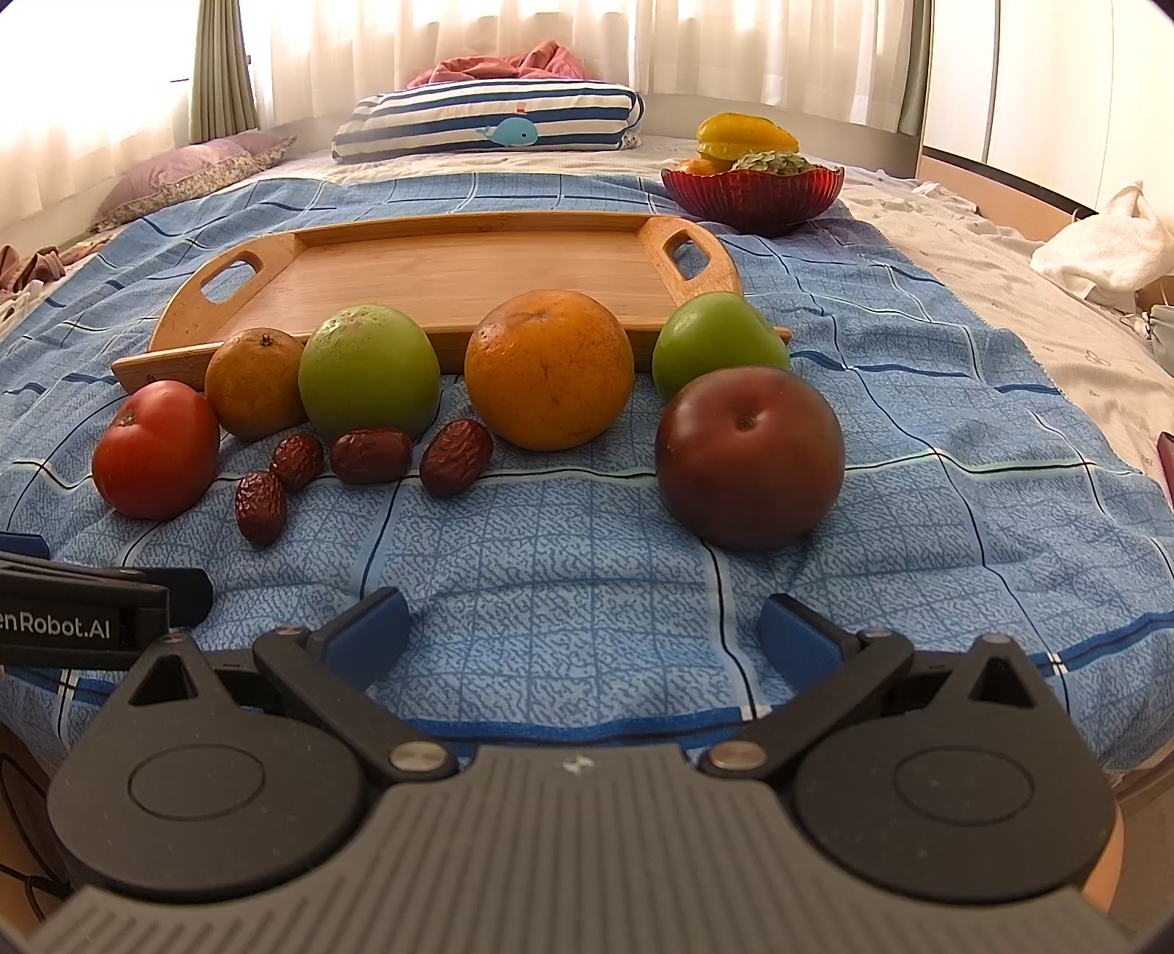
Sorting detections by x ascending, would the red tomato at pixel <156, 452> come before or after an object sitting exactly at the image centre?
Before.

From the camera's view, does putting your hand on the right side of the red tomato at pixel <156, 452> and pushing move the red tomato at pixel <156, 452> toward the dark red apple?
No.

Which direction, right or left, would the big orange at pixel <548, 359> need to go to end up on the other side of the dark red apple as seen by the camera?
Right.

